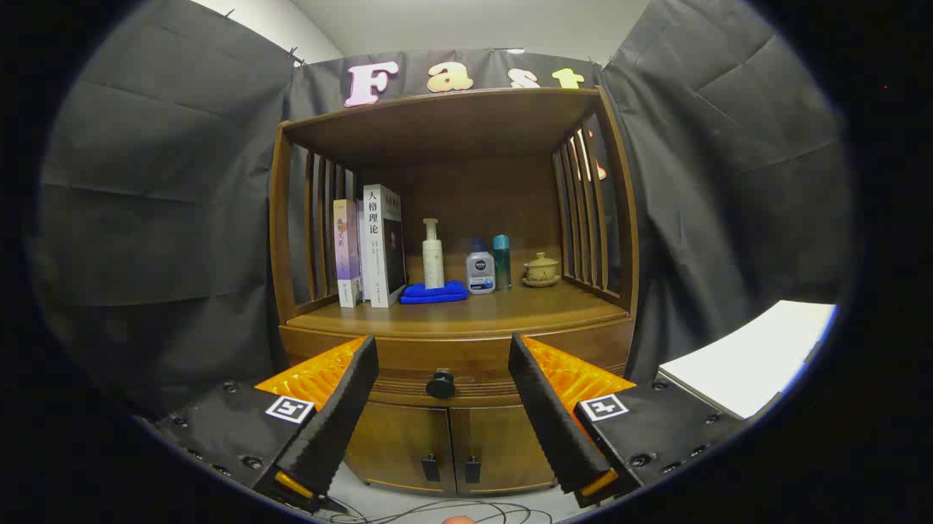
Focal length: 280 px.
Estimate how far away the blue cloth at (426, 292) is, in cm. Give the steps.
Real size ≈ 12.8 cm
Endpoints: (402, 295), (466, 289)
Apparent size = √((466 − 402)² + (295 − 289)²) = 64 px
Distance = focal length × real size / apparent size = 280 × 12.8 / 64 = 56.0 cm
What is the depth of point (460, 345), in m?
0.341
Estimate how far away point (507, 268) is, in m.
0.598
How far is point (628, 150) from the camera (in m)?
1.162
